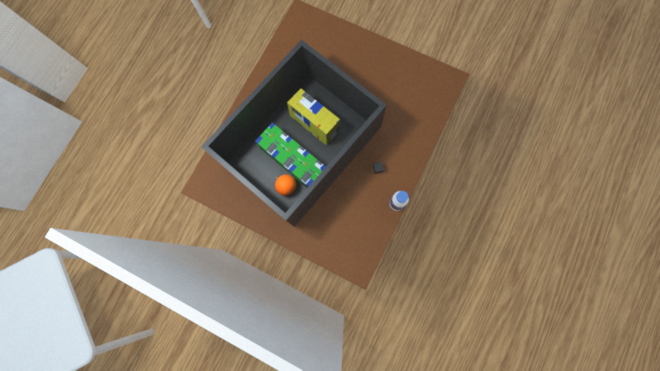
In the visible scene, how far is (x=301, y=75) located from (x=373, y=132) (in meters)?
0.29

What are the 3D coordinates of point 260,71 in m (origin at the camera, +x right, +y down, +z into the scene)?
(-0.221, -0.362, 1.267)

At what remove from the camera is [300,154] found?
113.4 cm

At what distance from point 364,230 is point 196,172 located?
1.762ft

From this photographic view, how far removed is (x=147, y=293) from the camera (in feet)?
2.47

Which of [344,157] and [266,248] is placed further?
[266,248]

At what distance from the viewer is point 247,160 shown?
3.962ft

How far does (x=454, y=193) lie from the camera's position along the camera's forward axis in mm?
1876

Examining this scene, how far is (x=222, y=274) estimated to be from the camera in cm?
125.0

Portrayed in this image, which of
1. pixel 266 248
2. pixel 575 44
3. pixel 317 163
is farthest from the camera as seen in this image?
pixel 575 44

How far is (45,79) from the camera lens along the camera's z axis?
188.5 centimetres

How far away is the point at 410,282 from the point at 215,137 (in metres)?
1.16

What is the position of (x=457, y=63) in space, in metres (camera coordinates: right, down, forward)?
(0.642, -0.613, 2.004)

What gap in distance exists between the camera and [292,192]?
45.36 inches

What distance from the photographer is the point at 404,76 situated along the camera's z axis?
1244 mm

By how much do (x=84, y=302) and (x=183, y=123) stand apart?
37.70 inches

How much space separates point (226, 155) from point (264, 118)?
0.526 ft

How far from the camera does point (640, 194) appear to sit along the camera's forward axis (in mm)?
1840

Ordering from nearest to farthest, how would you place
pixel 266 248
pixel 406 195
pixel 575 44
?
pixel 406 195 < pixel 266 248 < pixel 575 44

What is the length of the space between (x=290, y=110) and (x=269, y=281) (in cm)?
78.0

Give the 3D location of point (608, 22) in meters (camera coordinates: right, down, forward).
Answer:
(1.405, -0.824, 2.015)

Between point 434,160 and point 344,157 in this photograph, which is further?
point 434,160

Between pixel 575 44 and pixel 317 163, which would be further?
pixel 575 44
